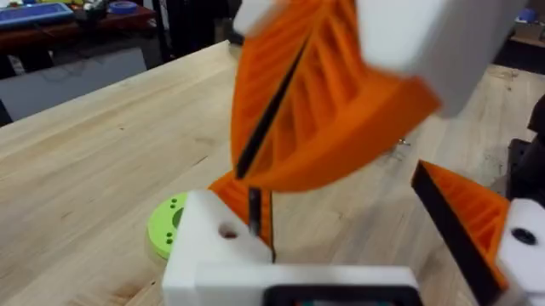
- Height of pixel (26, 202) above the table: 0.0 cm
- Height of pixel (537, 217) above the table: 21.6 cm
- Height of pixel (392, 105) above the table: 25.4 cm
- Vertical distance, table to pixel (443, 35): 26.9 cm
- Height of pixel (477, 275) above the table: 20.4 cm
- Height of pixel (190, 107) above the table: 0.0 cm
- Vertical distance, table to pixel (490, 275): 21.0 cm
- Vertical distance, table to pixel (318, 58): 25.6 cm
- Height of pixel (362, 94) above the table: 25.5 cm
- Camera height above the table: 28.8 cm
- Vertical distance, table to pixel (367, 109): 25.3 cm
